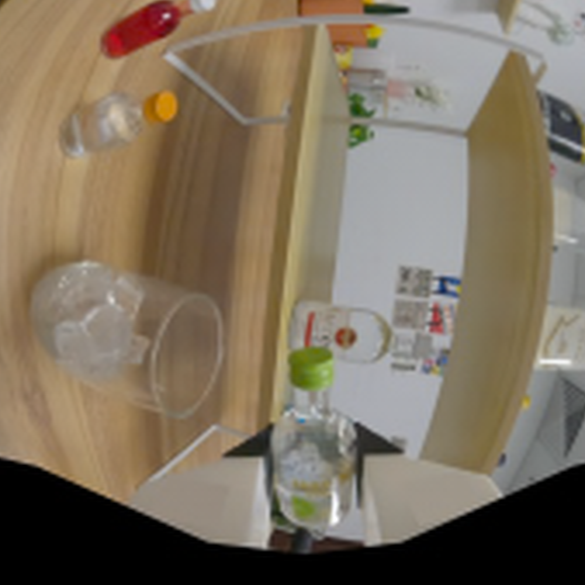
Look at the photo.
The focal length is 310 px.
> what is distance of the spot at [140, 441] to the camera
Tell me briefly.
Looks like 10.9 in.
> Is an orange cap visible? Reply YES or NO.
YES
